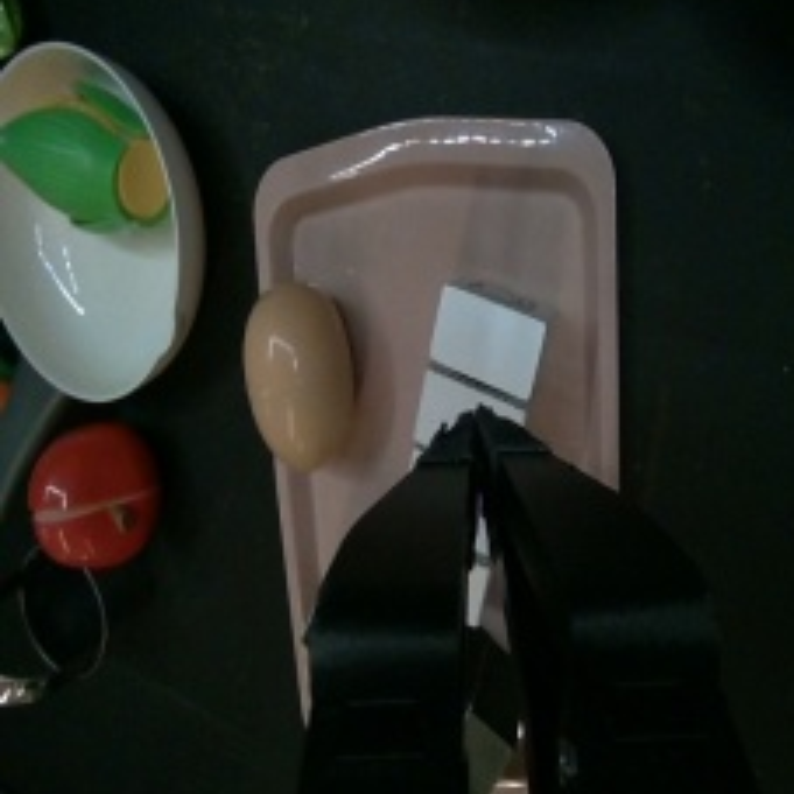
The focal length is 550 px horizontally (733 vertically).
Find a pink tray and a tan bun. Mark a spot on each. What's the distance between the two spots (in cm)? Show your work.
Pink tray: pixel (438, 159), depth: about 21.6 cm
Tan bun: pixel (302, 372), depth: about 22.1 cm
Difference across the image: about 8.4 cm
Depth difference = 22.1 - 21.6 = 0.5 cm
Distance = sqrt(difference across the image^2 + depth difference^2) = sqrt(8.4^2 + 0.5^2) = 8.4 cm
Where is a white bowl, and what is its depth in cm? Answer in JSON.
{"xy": [43, 295], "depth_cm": 27.6}
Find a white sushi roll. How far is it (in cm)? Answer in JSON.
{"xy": [487, 348], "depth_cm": 19.6}
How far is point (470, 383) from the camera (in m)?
0.200
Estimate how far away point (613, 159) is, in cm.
20.6
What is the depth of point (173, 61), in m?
0.259
